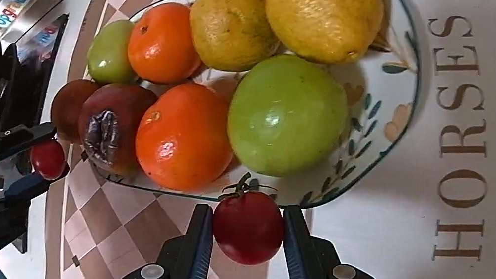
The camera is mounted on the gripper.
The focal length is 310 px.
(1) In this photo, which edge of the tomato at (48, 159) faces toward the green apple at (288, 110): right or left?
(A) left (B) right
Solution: B
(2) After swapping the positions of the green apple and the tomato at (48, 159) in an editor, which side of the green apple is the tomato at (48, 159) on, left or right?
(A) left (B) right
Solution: B
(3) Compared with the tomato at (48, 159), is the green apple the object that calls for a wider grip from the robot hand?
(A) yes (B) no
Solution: A
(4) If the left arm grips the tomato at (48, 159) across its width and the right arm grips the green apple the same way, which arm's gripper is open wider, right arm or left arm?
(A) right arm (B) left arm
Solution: A
